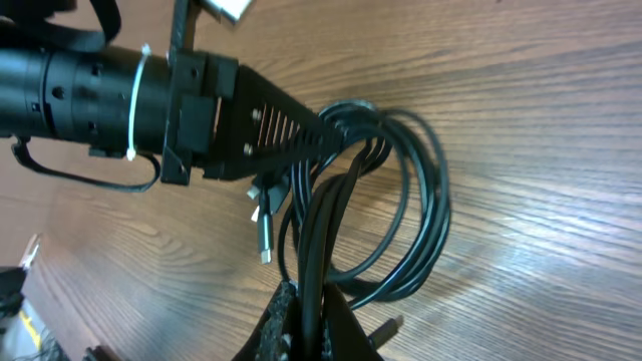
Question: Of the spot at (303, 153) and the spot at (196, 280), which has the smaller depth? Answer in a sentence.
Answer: Between the spot at (303, 153) and the spot at (196, 280), the one more in the foreground is the spot at (303, 153).

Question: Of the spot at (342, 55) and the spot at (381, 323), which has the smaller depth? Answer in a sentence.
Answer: Between the spot at (342, 55) and the spot at (381, 323), the one more in the foreground is the spot at (381, 323).

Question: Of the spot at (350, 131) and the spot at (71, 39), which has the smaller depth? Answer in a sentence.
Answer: Between the spot at (350, 131) and the spot at (71, 39), the one more in the foreground is the spot at (71, 39).

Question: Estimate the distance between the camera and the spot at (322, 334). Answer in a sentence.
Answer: The z-distance from the camera to the spot at (322, 334) is 7.2 cm.

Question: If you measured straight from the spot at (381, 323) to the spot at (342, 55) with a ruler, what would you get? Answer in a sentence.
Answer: Taking depth into account, the spot at (381, 323) and the spot at (342, 55) are 29.7 cm apart.

